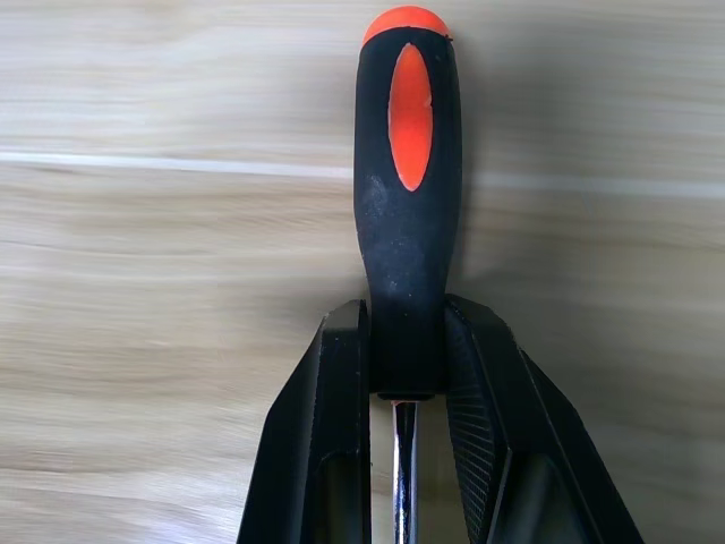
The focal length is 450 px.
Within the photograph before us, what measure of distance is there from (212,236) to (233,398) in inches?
1.66

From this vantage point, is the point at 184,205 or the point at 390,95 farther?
the point at 184,205

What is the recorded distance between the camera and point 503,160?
11.4 centimetres

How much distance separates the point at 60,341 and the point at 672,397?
0.147m

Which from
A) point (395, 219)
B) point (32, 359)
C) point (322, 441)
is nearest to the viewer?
point (322, 441)

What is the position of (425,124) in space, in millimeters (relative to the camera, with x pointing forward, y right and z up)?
(97, 14, 33)

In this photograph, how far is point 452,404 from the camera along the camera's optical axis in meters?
0.086

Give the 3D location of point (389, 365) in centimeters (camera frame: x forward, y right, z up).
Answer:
(8.9, 0.5, -1.8)

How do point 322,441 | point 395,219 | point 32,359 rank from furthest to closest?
point 32,359 → point 395,219 → point 322,441

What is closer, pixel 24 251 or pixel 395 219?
pixel 395 219

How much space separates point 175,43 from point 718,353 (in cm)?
16.5

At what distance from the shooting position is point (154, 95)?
0.128 meters

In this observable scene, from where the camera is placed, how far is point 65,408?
0.108m

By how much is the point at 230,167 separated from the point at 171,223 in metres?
0.022

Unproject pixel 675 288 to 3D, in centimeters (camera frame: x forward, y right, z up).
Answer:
(10.5, 7.5, -0.3)

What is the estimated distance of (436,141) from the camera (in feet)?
0.315

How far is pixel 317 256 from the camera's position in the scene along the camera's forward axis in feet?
0.373

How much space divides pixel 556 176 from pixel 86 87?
13.5 cm

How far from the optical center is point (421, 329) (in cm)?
8.9

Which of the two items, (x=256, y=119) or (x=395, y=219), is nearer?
(x=395, y=219)

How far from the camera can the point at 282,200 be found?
0.118m

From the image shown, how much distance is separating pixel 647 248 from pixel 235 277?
0.335 feet

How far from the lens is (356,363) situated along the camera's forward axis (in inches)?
2.81
